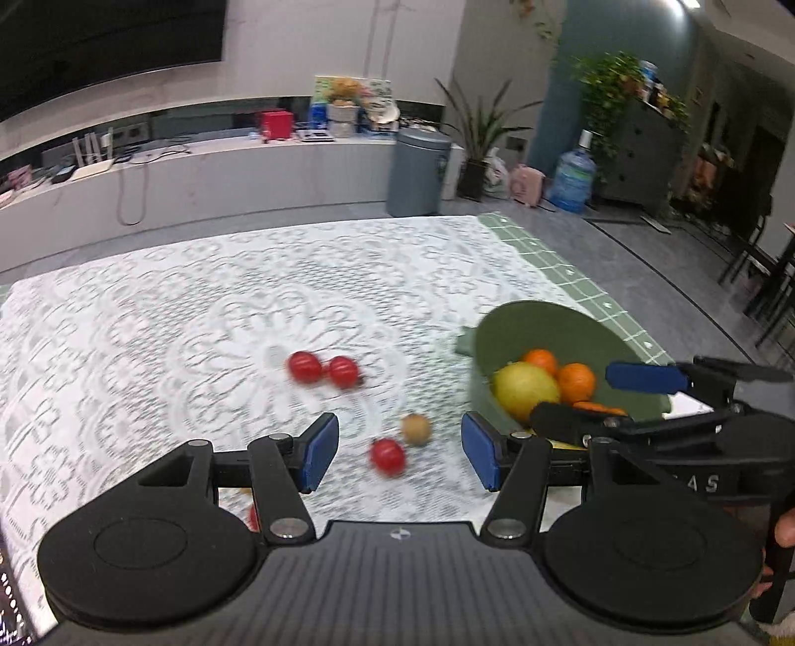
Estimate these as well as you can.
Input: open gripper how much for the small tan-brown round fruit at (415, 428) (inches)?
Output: 1.0 inches
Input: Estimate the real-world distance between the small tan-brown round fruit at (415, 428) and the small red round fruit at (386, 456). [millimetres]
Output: 39 millimetres
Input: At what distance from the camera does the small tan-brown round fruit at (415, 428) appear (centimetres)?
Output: 30.5 centimetres
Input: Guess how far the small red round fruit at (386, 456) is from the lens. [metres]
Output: 0.278 metres
